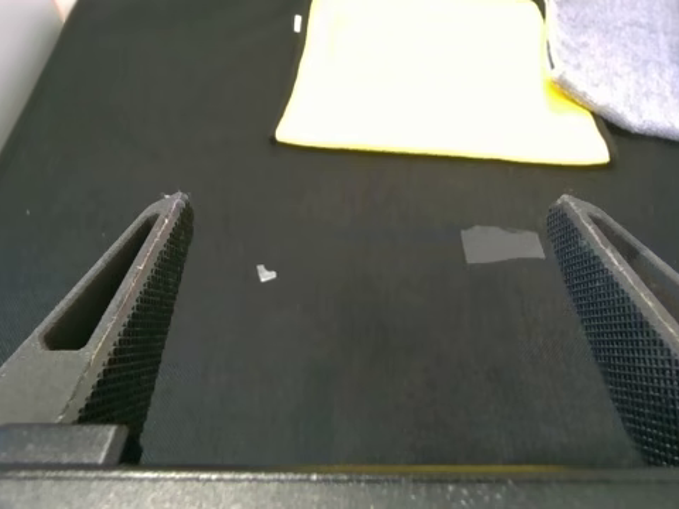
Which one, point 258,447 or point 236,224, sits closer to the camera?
point 258,447

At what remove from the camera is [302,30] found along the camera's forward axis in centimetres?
53.8

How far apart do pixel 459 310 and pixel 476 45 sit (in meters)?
0.331

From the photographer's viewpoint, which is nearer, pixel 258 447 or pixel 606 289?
pixel 606 289

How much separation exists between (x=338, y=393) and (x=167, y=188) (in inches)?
8.97

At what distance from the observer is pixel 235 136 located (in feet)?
1.398

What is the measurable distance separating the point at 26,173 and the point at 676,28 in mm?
680

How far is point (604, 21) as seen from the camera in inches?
20.29

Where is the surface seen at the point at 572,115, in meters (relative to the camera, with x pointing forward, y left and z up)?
(0.436, -0.221, 0.132)

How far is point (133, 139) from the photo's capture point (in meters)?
0.423

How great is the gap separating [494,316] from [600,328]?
0.220 m

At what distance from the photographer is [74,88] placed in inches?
18.58

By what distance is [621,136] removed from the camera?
1.401 feet

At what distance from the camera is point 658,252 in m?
0.343

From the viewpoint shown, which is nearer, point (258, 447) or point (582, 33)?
point (258, 447)

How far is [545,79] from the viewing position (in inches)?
18.33

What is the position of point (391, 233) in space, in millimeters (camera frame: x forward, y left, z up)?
(355, -40, 16)

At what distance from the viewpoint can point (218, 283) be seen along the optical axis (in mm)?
327

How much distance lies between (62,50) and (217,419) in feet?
1.592

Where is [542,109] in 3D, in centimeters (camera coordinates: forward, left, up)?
(44.2, -19.5, 14.0)

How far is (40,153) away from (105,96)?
0.308 ft

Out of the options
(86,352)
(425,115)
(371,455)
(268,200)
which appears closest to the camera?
(86,352)

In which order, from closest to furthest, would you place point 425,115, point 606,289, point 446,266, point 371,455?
point 606,289 < point 371,455 < point 446,266 < point 425,115
